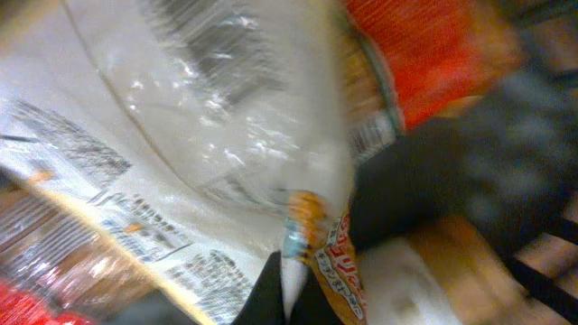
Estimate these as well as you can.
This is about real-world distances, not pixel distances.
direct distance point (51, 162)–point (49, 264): 2 inches.
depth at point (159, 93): 5 inches.
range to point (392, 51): 5 inches.
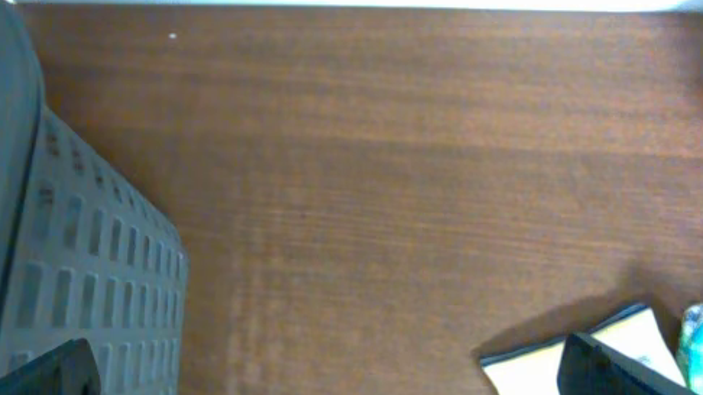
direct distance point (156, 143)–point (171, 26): 5 inches.
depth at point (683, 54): 18 inches.
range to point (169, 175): 18 inches.
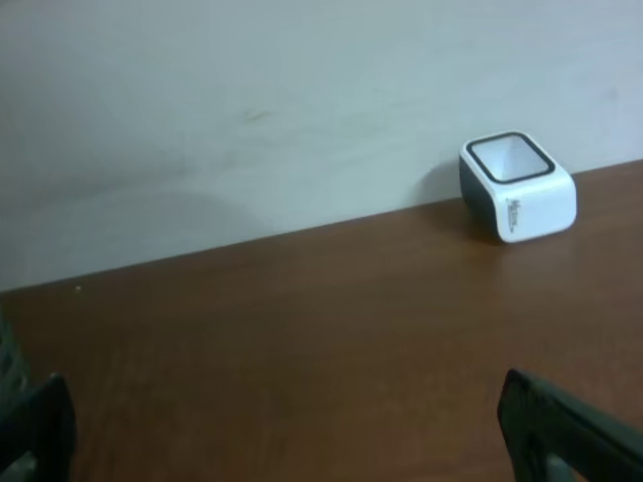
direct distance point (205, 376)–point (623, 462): 15 inches.
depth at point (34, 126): 22 inches.
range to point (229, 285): 21 inches.
